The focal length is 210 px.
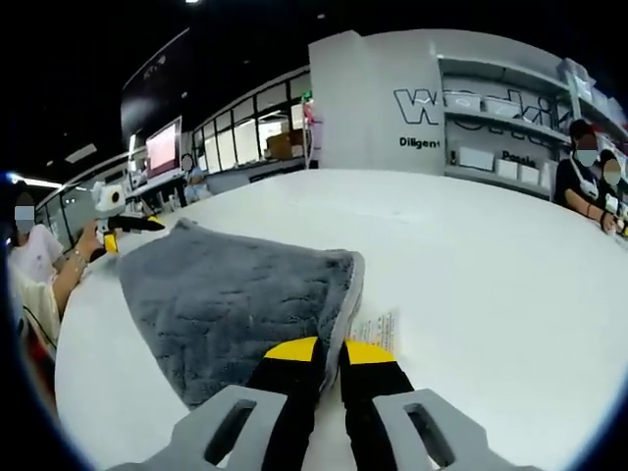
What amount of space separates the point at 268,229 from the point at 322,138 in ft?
8.488

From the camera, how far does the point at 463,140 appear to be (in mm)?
1739

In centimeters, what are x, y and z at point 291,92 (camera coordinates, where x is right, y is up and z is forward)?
(-63.1, 281.1, 303.2)

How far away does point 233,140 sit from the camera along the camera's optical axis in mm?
4304

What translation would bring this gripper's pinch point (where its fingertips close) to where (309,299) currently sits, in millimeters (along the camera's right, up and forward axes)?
(-22, 19, 9)

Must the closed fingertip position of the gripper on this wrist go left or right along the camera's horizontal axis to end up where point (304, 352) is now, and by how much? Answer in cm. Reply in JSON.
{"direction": "left", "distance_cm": 2.1}

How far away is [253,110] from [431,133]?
11.986 feet

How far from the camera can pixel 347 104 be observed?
7.206ft

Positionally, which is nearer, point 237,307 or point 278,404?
point 278,404

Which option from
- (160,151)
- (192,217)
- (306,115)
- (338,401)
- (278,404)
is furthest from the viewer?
(306,115)

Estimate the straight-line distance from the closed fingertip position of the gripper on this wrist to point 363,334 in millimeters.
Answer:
22

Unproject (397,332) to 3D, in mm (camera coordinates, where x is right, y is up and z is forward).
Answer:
(53, -64, 137)

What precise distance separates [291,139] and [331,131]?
30.49 inches

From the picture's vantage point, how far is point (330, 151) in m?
2.561

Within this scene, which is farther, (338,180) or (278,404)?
(338,180)

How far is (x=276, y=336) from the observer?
11.9 cm

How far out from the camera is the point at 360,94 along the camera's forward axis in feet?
6.808

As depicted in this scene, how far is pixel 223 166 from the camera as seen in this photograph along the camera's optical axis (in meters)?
4.859

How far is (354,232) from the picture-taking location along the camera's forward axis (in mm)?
303

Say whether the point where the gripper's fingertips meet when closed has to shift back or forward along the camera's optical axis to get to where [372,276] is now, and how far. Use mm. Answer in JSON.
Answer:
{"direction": "forward", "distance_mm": 76}

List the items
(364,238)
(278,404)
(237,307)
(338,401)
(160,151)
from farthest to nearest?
(160,151) → (364,238) → (237,307) → (338,401) → (278,404)

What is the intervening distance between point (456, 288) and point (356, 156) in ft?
8.549

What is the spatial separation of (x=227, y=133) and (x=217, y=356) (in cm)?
567.7

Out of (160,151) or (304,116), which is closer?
(160,151)

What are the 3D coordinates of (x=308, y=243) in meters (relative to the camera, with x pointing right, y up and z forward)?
(-0.023, 0.002, 0.278)

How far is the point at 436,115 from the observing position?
5.874 ft

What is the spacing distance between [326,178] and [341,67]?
236.8 centimetres
